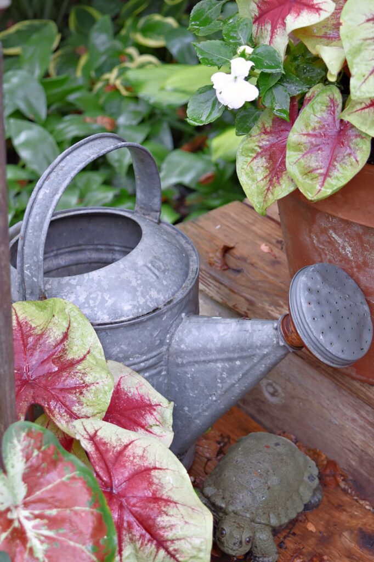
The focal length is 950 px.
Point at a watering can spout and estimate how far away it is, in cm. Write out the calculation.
Position in the image: (261, 348)
Edges: (168, 397), (362, 294)
Span in pixels = sqrt((362 - 168)^2 + (397 - 294)^2) = 220 px
Actual span ≈ 24.0 cm
Distance = focal length * actual span / span in pixels = 950 * 24.0 / 220 = 103.6 cm
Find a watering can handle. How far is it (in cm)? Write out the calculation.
Position in the image: (56, 190)
Edges: (17, 258), (139, 145)
Span in pixels = sqrt((139 - 17)^2 + (258 - 145)^2) = 166 px
Actual span ≈ 17.6 cm
Distance = focal length * actual span / span in pixels = 950 * 17.6 / 166 = 100.7 cm
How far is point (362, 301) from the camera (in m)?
1.019
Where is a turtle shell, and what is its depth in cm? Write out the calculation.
Position in the image: (262, 481)
Edges: (203, 487), (317, 473)
Span in pixels = sqrt((317 - 203)^2 + (487 - 473)^2) = 115 px
Actual span ≈ 14.1 cm
Distance = focal length * actual span / span in pixels = 950 * 14.1 / 115 = 116.5 cm
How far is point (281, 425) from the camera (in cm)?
130.2
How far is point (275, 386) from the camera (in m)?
1.284
